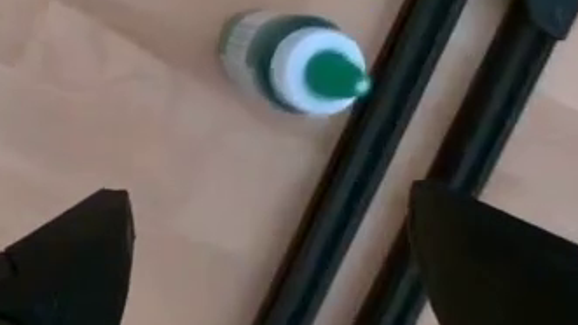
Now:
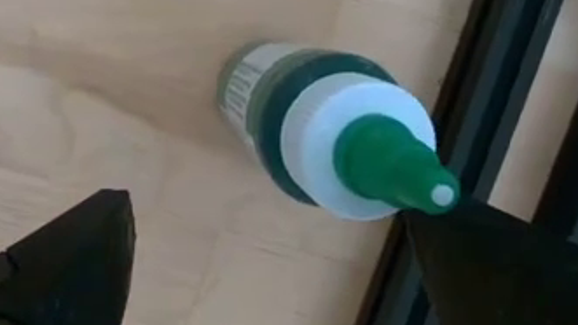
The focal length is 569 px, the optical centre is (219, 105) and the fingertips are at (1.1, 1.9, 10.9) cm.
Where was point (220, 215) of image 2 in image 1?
[209, 133]
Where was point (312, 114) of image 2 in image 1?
[294, 47]
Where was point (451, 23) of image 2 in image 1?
[389, 10]
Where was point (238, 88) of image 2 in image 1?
[237, 38]
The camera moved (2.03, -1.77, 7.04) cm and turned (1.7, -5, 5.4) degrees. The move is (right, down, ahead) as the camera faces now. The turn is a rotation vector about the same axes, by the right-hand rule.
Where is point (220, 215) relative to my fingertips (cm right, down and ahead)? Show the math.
Match in image 1: (209, 133)
Lens distortion: small
Corrected for the turn = (209, 133) rotated by (-1.7, 5, -5.4) degrees = (262, 149)
Parallax in y = 149 − 215 = -66 px
Pixels from centre = 149 − 105 = 44 px
Depth = (focal length × move down − pixels from centre × move ahead) / parallax = (569 × (-1.77) − 44 × 7.04) / (-66) = (-1007.13 − 309.76) / (-66) = -1316.89 / (-66) = 20.0 cm
Right of the camera = (x − centre x) × depth / focal length = (220 − 219) × 20.0 / 569 = 0.0 cm
Down from the camera = (y − centre y) × depth / focal length = (215 − 105) × 20.0 / 569 = 3.9 cm
From the fingertips = (right, down, depth) − fingertips = (0.0, 3.9, 20.0) − (1.1, 1.9, 10.9) = (-1.1, 2.0, 9.1) cm
Between the fingers? no
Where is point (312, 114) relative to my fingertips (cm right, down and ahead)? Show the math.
Match in image 1: (294, 47)
Lens distortion: small
Corrected for the turn = (294, 47) rotated by (-1.7, 5, -5.4) degrees = (340, 54)
Parallax in y = 54 − 114 = -60 px
Pixels from centre = 54 − 105 = -51 px
Depth = (focal length × move down − pixels from centre × move ahead) / parallax = (569 × (-1.77) − (-51) × 7.04) / (-60) = (-1007.13 − (-359.04)) / (-60) = -648.09 / (-60) = 10.8 cm
Right of the camera = (x − centre x) × depth / focal length = (312 − 219) × 10.8 / 569 = 1.8 cm
Down from the camera = (y − centre y) × depth / focal length = (114 − 105) × 10.8 / 569 = 0.2 cm
From the fingertips = (right, down, depth) − fingertips = (1.8, 0.2, 10.8) − (1.1, 1.9, 10.9) = (0.7, -1.7, -0.1) cm
Between the fingers? maybe
